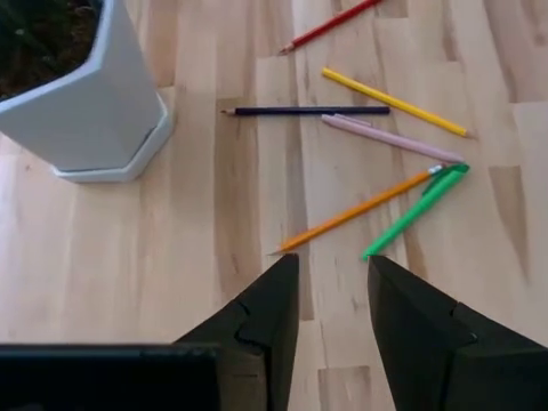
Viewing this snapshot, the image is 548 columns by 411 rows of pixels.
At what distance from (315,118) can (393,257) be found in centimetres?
16.3

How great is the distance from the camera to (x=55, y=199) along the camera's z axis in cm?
38.1

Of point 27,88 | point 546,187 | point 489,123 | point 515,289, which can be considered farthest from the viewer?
point 489,123

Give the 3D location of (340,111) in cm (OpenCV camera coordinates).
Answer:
(7.0, -9.8, 38.3)

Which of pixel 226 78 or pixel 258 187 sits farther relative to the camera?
pixel 226 78

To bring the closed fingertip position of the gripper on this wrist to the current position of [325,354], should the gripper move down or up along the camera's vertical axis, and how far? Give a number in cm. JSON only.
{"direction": "down", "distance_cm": 10.9}

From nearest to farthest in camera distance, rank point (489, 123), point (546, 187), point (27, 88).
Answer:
point (27, 88), point (546, 187), point (489, 123)

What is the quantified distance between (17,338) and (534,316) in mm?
461

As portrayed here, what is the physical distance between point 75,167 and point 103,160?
0.03 m

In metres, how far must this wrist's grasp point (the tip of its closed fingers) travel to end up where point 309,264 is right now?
0.24

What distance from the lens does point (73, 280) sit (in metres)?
0.35

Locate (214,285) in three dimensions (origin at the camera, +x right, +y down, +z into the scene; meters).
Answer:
(-0.054, 0.074, 0.343)

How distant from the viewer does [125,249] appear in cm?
36.0

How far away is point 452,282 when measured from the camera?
32.4cm

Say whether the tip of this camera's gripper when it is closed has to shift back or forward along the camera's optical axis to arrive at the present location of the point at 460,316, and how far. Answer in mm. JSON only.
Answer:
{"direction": "back", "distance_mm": 41}

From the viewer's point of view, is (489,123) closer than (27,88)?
No

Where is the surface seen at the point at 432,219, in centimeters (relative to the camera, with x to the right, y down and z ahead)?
(15.2, 1.4, 34.2)

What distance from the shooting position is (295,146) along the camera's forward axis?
1.237 feet

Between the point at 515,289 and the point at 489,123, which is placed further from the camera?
the point at 489,123

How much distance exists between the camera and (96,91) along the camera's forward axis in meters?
0.27

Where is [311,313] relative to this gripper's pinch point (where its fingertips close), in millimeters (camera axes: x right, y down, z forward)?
(14, 76, 220)

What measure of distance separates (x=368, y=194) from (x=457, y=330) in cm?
30.2

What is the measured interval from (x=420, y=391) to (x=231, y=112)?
35.9 centimetres

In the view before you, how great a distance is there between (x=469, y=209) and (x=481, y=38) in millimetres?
206

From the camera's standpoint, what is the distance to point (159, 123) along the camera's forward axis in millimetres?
373

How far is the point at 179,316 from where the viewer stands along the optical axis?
33.7cm

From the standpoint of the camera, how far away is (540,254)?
1.061 feet
